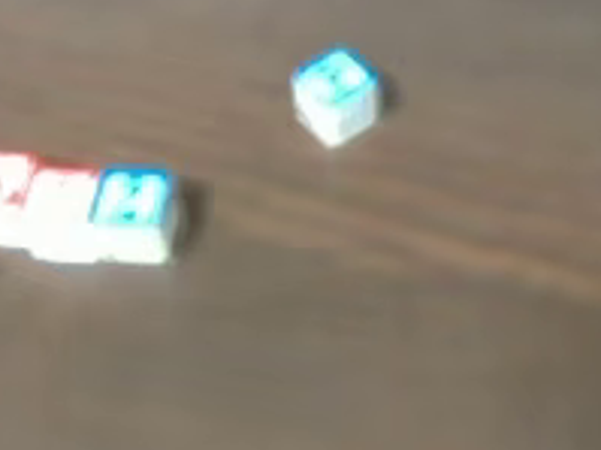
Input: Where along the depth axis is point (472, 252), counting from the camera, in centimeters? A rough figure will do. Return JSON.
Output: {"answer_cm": 46}
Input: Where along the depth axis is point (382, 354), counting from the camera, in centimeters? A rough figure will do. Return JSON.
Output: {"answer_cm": 43}
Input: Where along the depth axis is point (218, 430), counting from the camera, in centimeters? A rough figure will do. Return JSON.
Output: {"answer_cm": 42}
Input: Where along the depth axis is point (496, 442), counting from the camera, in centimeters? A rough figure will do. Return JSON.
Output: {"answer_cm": 40}
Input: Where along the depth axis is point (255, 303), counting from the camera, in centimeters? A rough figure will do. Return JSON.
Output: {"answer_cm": 45}
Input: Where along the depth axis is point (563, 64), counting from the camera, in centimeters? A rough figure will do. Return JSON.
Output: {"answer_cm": 52}
